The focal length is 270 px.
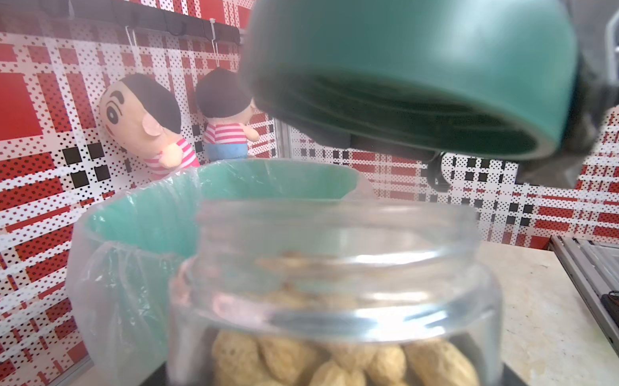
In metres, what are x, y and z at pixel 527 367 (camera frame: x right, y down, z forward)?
(0.297, 0.224, 0.339)

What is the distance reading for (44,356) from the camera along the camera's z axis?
16.71 inches

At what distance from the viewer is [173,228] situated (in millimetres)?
306

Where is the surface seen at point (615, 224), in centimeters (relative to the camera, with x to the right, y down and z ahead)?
(68.8, 6.7, 54.5)

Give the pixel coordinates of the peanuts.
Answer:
[336,380]

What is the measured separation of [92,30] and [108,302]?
0.42 meters

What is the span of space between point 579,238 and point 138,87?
36.50 inches

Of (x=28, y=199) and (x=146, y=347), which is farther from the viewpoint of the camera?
(x=28, y=199)

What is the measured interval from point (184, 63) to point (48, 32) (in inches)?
8.00

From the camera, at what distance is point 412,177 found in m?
0.72

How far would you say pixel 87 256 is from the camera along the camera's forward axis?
0.19 metres

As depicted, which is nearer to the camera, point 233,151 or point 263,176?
point 263,176

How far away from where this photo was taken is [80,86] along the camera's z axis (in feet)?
1.36

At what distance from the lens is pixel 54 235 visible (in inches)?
16.33

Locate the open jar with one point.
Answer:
[336, 258]

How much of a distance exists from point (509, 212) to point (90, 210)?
79.3 cm

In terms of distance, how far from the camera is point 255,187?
376 millimetres

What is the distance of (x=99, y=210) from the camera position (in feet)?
0.78

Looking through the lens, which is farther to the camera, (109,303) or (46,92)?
(46,92)
